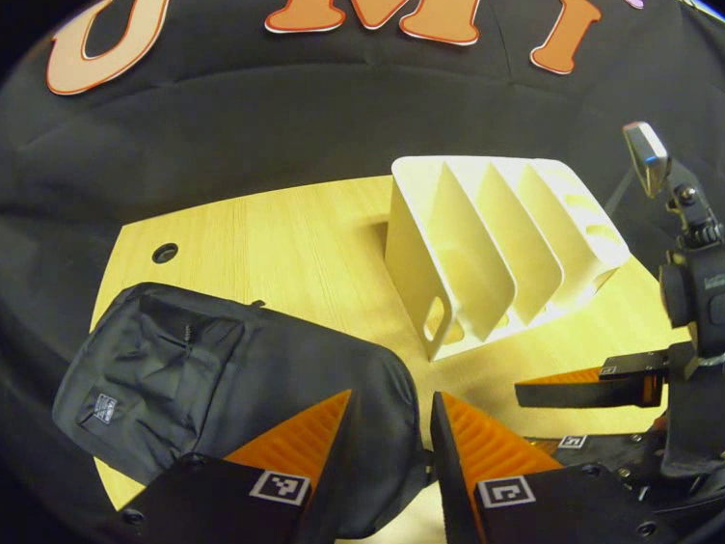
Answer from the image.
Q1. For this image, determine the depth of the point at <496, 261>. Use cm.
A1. 33.9

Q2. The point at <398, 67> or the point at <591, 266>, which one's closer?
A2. point at <591, 266>

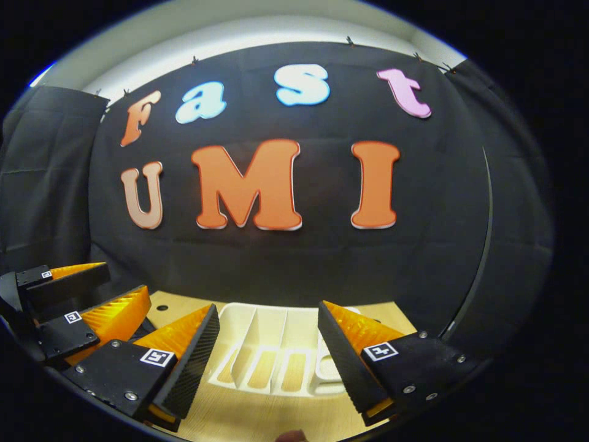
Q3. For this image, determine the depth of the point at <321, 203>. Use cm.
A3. 57.8

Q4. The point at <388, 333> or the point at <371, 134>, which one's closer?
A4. point at <388, 333>

